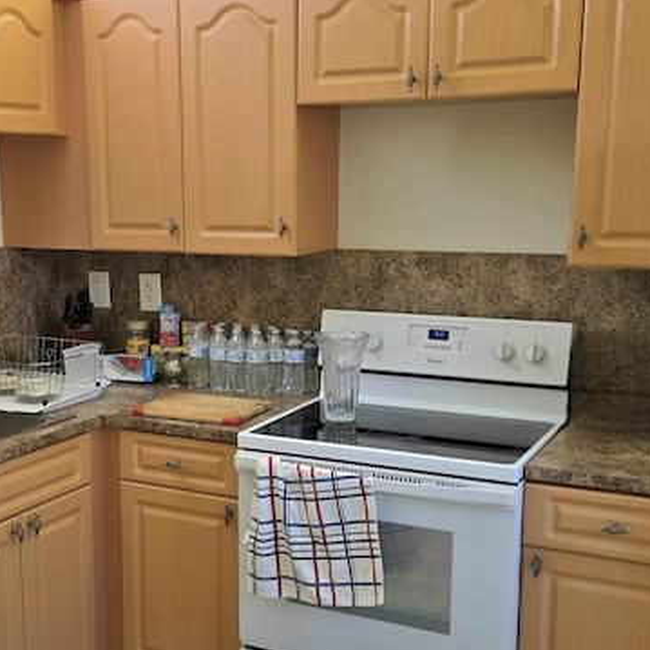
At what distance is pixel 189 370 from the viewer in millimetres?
3248

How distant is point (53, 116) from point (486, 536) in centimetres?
182

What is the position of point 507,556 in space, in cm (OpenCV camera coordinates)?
(42, 53, 235)

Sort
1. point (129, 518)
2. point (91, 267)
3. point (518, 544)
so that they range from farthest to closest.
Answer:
point (91, 267) → point (129, 518) → point (518, 544)

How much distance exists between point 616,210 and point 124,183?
1.43m

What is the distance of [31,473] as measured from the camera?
8.48 feet

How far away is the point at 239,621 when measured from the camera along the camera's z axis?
2.70m

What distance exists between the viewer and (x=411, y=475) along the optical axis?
95.4 inches

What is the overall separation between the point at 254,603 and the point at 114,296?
1328 millimetres

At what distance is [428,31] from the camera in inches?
106

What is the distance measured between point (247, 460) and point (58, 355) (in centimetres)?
115

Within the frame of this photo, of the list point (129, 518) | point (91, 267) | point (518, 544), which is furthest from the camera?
point (91, 267)

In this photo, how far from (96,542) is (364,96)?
4.78 ft

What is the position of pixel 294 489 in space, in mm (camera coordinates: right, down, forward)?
(-75, 405, 2477)

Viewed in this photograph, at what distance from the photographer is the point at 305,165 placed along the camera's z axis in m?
2.95

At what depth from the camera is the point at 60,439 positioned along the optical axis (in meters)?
2.69

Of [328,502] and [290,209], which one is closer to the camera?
[328,502]

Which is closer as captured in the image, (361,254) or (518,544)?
(518,544)

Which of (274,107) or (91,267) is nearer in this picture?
(274,107)

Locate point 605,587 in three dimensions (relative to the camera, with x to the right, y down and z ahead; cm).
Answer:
(64, 60, 235)

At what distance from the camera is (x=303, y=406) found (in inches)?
114

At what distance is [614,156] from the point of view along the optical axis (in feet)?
8.32

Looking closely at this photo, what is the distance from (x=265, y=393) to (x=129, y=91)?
1001mm
